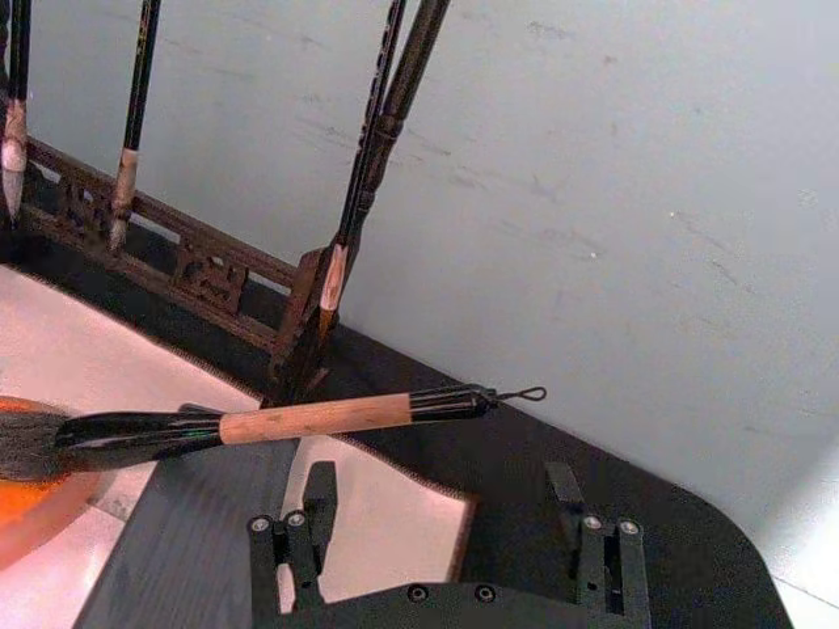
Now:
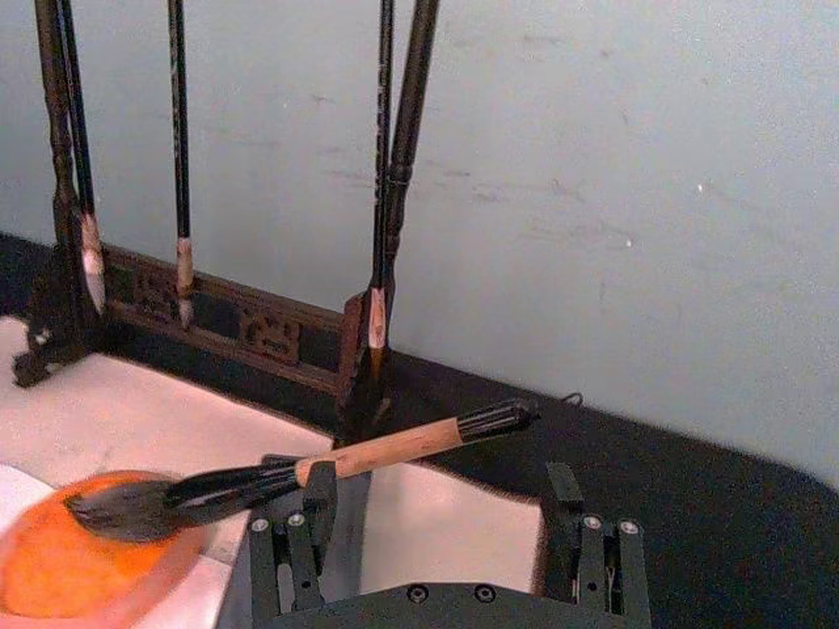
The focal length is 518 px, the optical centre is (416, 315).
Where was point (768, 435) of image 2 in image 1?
[683, 464]
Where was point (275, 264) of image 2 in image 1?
[225, 207]
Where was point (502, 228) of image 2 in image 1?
[472, 216]
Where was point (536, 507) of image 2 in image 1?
[462, 501]
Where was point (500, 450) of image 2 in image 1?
[431, 439]
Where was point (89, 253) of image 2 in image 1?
[11, 144]
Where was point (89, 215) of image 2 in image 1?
[19, 101]
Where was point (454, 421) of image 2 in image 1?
[406, 397]
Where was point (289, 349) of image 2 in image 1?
[228, 295]
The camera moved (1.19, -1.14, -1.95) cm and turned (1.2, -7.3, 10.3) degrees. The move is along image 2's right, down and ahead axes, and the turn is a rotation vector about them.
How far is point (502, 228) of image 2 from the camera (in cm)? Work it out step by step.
Same point in image 1: (472, 216)
Lens distortion: small
Corrected for the turn = (472, 216) rotated by (-1.2, 7.3, -10.3) degrees = (521, 211)
Parallax in x = 521 - 502 = 19 px
Pixels from centre = 521 - 416 = 105 px
Depth = (focal length * move right - pixels from centre * move ahead) / parallax = (518 * 1.19 - 105 * (-1.95)) / 19 = (616.42 - (-204.75)) / 19 = 821.17 / 19 = 43.2 cm
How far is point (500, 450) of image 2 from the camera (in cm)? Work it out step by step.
Same point in image 1: (431, 439)
Lens distortion: small
Corrected for the turn = (431, 439) rotated by (-1.2, 7.3, -10.3) degrees = (521, 442)
Parallax in x = 521 - 500 = 21 px
Pixels from centre = 521 - 416 = 105 px
Depth = (focal length * move right - pixels from centre * move ahead) / parallax = (518 * 1.19 - 105 * (-1.95)) / 21 = (616.42 - (-204.75)) / 21 = 821.17 / 21 = 39.1 cm
